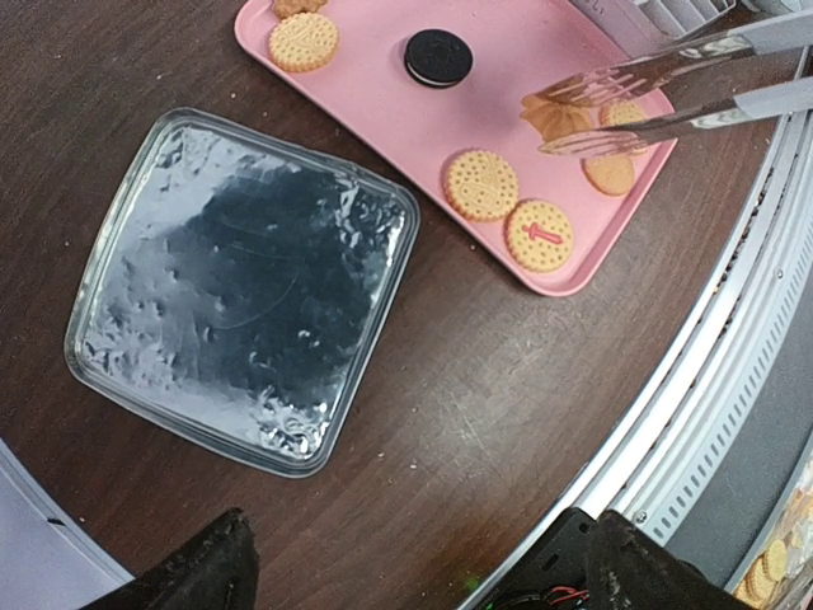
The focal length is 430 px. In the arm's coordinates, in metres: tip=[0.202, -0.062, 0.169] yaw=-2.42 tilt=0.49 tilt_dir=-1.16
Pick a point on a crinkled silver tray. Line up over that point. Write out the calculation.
Crinkled silver tray: pixel (247, 263)
Where the gripper would land: (379, 416)
Error right in the picture ≈ -0.080 m
Error up in the picture ≈ 0.091 m
Picture right, in the arm's axes = (cos(yaw), sin(yaw)) = (cos(-2.42), sin(-2.42)) = (-0.751, -0.661)
Picture up, in the arm's axes = (-sin(yaw), cos(yaw)) = (0.661, -0.751)
Move = error right × picture right + error up × picture up = -0.080 × (-0.751, -0.661) + 0.091 × (0.661, -0.751) = (0.120, -0.015) m
New position = tip + move = (0.202, -0.062) + (0.120, -0.015) = (0.322, -0.077) m
Length of the move = √(0.120² + (-0.015)²) = 0.121 m
Lined up already (within 0.02 m)? 0.121 ≥ 0.02, so no
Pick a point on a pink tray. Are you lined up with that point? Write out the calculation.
Pink tray: pixel (529, 43)
Where the gripper would land: (379, 416)
Error right in the picture ≈ 0.109 m
Error up in the picture ≈ 0.269 m
Picture right, in the arm's axes = (cos(yaw), sin(yaw)) = (cos(-2.42), sin(-2.42)) = (-0.751, -0.661)
Picture up, in the arm's axes = (-sin(yaw), cos(yaw)) = (0.661, -0.751)
Move = error right × picture right + error up × picture up = 0.109 × (-0.751, -0.661) + 0.269 × (0.661, -0.751) = (0.096, -0.274) m
New position = tip + move = (0.202, -0.062) + (0.096, -0.274) = (0.298, -0.336) m
Length of the move = √(0.096² + (-0.274)²) = 0.290 m
Lined up (within 0.02 m)? 0.290 ≥ 0.02, so no
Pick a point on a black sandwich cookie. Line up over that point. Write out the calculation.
Black sandwich cookie: pixel (438, 60)
Where the gripper would land: (379, 416)
Error right in the picture ≈ 0.035 m
Error up in the picture ≈ 0.230 m
Picture right, in the arm's axes = (cos(yaw), sin(yaw)) = (cos(-2.42), sin(-2.42)) = (-0.751, -0.661)
Picture up, in the arm's axes = (-sin(yaw), cos(yaw)) = (0.661, -0.751)
Move = error right × picture right + error up × picture up = 0.035 × (-0.751, -0.661) + 0.230 × (0.661, -0.751) = (0.126, -0.196) m
New position = tip + move = (0.202, -0.062) + (0.126, -0.196) = (0.328, -0.258) m
Length of the move = √(0.126² + (-0.196)²) = 0.233 m
Lined up already (within 0.02 m)? 0.233 ≥ 0.02, so no
